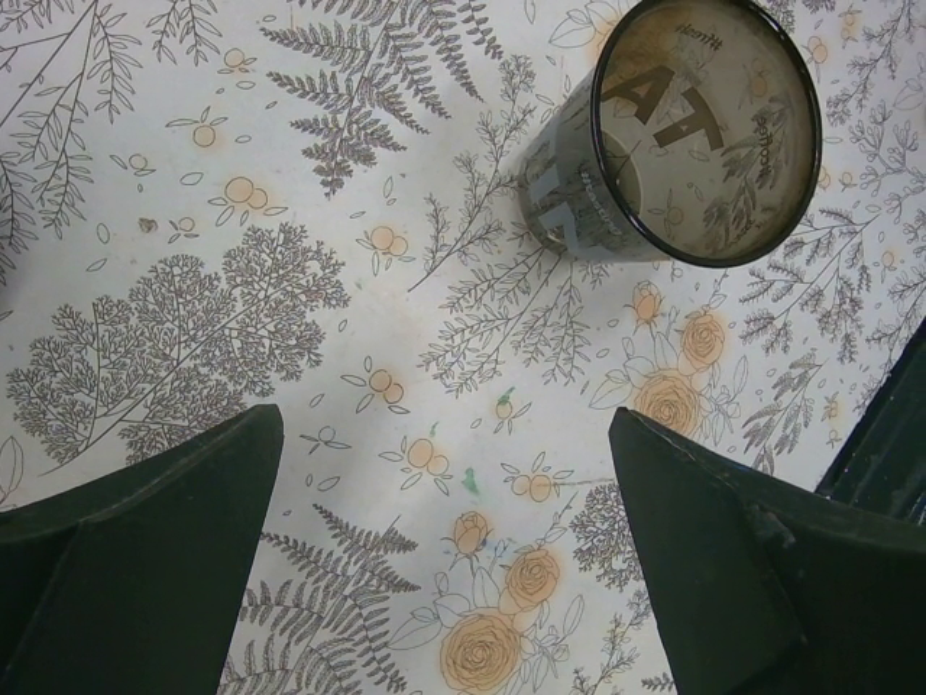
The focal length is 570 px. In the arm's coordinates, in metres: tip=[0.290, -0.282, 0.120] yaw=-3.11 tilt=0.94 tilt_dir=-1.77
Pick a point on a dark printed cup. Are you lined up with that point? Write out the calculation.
Dark printed cup: pixel (683, 151)
Spot straight below the gripper: (378, 400)
Error right in the picture ~ 0.121 m
Error up in the picture ~ 0.107 m
Picture right, in the arm's axes = (cos(yaw), sin(yaw)) = (cos(-3.11), sin(-3.11)) = (-1.000, -0.032)
Picture up, in the arm's axes = (-sin(yaw), cos(yaw)) = (0.032, -1.000)
Move = error right * picture right + error up * picture up = 0.121 * (-1.000, -0.032) + 0.107 * (0.032, -1.000) = (-0.118, -0.111) m
Goal = tip + move = (0.290, -0.282) + (-0.118, -0.111) = (0.172, -0.393) m
Distance to move = sqrt((-0.118)**2 + (-0.111)**2) = 0.162 m
Lined up (within 0.02 m)? 0.162 >= 0.02, so no
